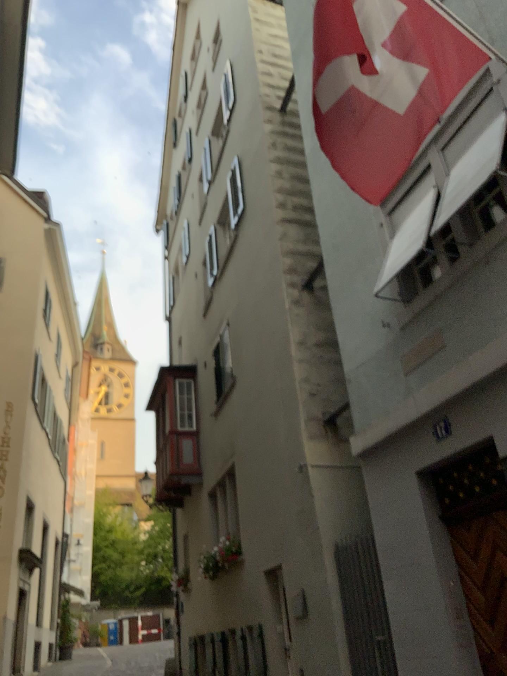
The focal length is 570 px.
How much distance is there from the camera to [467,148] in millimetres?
4621

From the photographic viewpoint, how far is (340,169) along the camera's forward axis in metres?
3.20

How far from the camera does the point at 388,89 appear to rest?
131 inches

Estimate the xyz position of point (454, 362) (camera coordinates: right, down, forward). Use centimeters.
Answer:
(157, 20, 450)

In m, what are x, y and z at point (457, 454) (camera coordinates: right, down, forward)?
(1.57, 0.92, 4.44)

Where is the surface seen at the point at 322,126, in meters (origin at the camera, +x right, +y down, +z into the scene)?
(0.39, -1.21, 3.30)

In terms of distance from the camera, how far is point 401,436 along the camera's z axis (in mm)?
4992

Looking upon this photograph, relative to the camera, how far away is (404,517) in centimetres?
484

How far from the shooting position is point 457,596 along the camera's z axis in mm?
4387

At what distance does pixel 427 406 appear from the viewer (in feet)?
15.1

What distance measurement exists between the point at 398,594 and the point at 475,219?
3.21m

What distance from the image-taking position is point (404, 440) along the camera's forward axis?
196 inches

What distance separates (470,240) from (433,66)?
1.69 meters

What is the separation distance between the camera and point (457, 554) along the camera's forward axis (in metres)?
4.53
